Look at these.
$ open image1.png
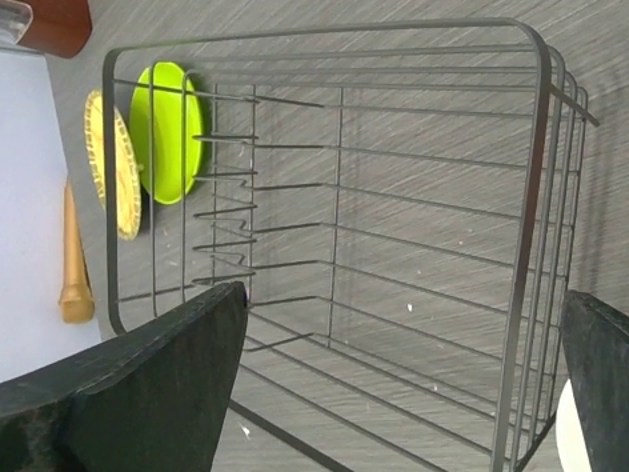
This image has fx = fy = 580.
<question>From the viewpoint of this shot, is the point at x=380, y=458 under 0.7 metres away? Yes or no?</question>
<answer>yes</answer>
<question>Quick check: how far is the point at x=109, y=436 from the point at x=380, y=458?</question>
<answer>Best guess: 0.422 metres.</answer>
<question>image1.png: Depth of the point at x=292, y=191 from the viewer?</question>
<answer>0.520 metres.</answer>
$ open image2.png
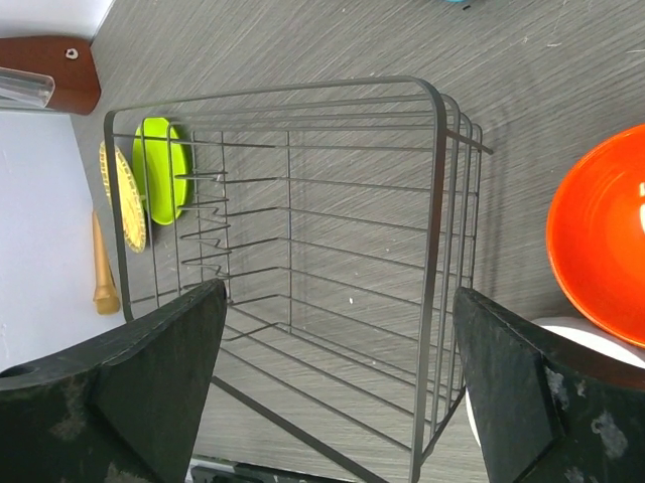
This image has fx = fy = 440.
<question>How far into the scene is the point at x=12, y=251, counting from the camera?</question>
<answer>It's about 0.821 metres away.</answer>
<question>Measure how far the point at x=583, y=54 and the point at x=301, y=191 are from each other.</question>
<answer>Close to 0.267 metres.</answer>
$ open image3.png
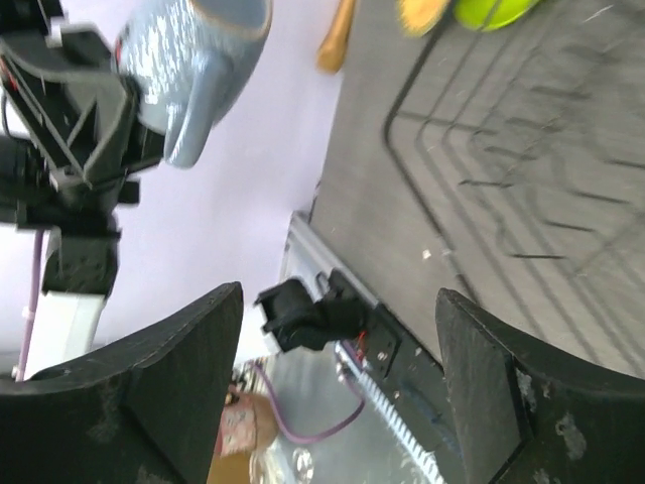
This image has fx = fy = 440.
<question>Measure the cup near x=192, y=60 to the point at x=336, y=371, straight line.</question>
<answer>Estimated: 0.591 metres.</answer>
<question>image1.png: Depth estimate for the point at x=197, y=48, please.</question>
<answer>That's 0.615 metres.</answer>
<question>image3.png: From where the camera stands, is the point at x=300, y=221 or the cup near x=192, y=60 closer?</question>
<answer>The cup near x=192, y=60, it seems.</answer>
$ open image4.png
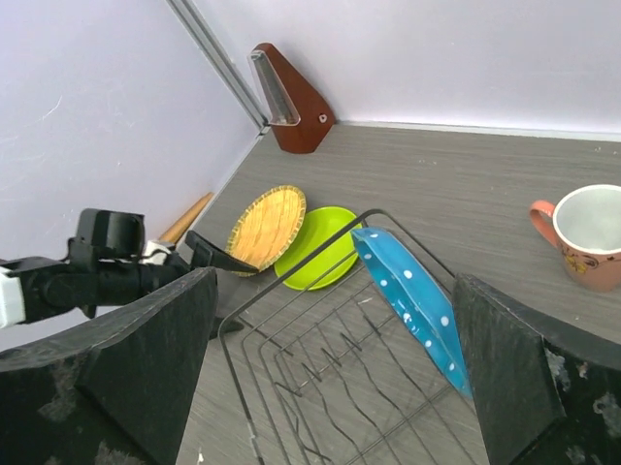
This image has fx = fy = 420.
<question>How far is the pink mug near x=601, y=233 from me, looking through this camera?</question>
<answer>Roughly 0.425 metres.</answer>
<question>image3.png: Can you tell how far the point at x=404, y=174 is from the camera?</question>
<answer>The point at x=404, y=174 sits about 0.567 metres away.</answer>
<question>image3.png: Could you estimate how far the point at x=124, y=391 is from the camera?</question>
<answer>Roughly 0.071 metres from the viewpoint.</answer>
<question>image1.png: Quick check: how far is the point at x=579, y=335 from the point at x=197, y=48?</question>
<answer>Roughly 0.566 metres.</answer>
